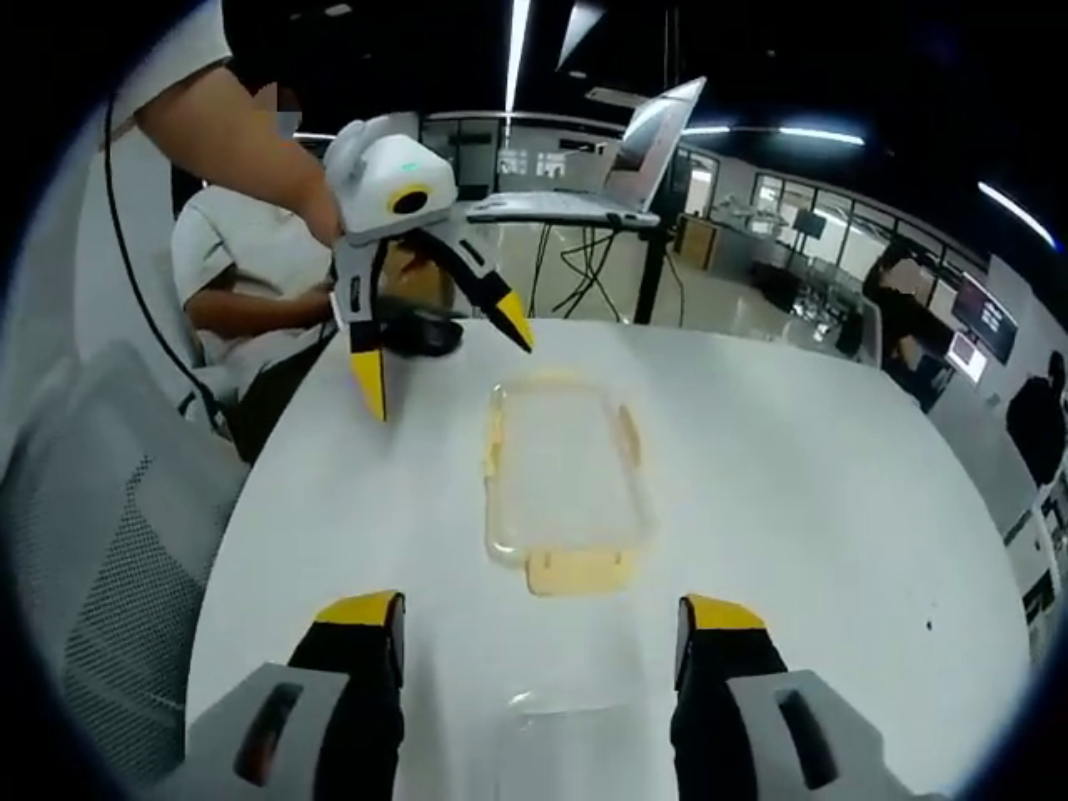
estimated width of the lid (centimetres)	11.3
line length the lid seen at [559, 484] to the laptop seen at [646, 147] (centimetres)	52.4
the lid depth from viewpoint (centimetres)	24.4
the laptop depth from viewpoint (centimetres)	40.0
